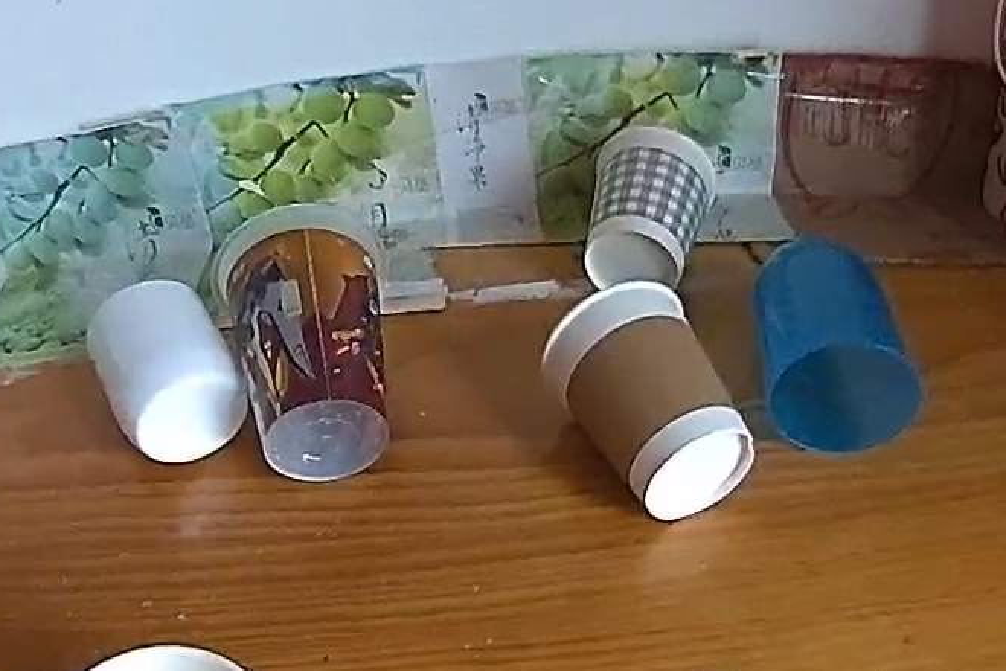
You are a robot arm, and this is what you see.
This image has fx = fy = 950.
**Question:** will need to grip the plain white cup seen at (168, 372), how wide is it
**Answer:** It's about 2.4 inches across.

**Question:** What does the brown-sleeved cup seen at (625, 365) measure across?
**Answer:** 2.3 inches, roughly.

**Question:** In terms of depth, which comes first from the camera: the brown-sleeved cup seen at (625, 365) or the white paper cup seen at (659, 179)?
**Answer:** The brown-sleeved cup, by the look of it.

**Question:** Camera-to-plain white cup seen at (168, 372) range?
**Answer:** Approximately 16.8 inches.

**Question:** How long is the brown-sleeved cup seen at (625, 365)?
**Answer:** Around 4.0 inches, longest side.

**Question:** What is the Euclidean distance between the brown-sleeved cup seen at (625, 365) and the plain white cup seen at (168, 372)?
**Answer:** It's about 8.0 inches.

